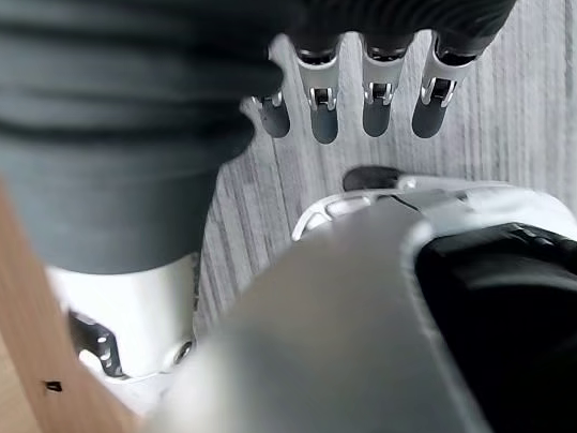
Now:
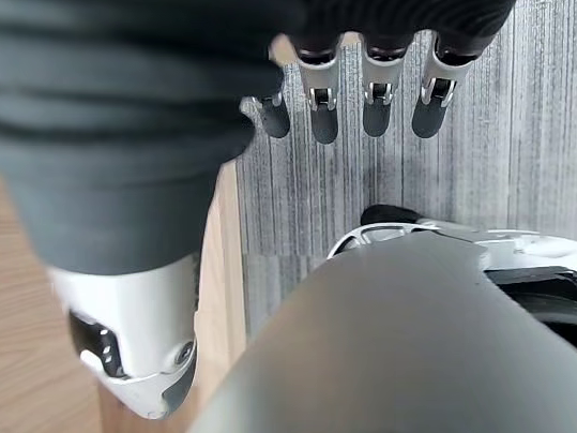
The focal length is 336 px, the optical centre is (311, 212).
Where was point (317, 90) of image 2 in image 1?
on the gripper
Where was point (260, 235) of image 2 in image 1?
hidden
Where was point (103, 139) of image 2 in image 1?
on the gripper
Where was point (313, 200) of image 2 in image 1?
hidden
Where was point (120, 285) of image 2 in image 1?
on the gripper
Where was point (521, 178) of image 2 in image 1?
hidden
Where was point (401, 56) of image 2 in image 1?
on the gripper
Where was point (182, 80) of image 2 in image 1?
on the gripper
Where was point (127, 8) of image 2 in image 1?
on the gripper
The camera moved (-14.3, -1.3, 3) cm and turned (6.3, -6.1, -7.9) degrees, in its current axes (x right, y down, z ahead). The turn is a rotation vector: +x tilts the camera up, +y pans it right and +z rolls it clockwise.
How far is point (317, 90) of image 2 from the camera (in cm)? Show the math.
Match in image 1: it moves with the camera, so can't triangulate
Depth by eye ≈ 14.7 cm
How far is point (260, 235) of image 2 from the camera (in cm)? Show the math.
Match in image 1: hidden, so can't triangulate
Depth by eye ≈ 63.3 cm
